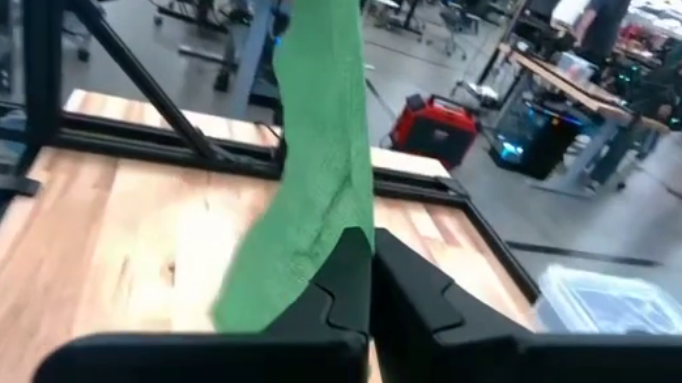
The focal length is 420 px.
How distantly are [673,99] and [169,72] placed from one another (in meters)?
3.671

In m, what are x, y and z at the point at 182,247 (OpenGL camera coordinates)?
(-0.197, -0.069, -0.515)

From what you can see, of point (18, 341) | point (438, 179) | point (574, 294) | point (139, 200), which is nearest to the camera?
point (18, 341)

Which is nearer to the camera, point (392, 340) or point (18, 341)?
point (392, 340)

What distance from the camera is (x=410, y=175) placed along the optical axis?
2.853 feet

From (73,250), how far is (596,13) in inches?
166.51

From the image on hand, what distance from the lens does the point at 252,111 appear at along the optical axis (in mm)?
2645

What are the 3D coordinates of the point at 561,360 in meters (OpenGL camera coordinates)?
(0.018, -0.014, -0.035)

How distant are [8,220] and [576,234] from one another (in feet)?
10.574

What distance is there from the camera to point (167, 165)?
2.074 ft

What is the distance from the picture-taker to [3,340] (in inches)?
14.01

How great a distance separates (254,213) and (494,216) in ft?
7.853

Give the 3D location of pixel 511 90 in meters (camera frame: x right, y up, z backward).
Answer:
(1.498, 0.891, -3.741)

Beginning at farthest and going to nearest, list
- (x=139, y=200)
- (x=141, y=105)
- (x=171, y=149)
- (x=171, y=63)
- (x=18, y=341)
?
(x=171, y=63)
(x=141, y=105)
(x=171, y=149)
(x=139, y=200)
(x=18, y=341)

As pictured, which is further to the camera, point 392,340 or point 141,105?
point 141,105

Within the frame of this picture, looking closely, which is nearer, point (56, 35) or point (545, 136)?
point (56, 35)

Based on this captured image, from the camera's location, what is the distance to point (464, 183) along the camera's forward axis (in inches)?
117.30

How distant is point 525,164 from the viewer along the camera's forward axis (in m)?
3.495

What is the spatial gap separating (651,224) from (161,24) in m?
4.367

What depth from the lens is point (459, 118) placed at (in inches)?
110.89

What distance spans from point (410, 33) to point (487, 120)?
212.9 centimetres

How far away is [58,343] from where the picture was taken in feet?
1.217

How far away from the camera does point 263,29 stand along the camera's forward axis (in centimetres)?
211.9
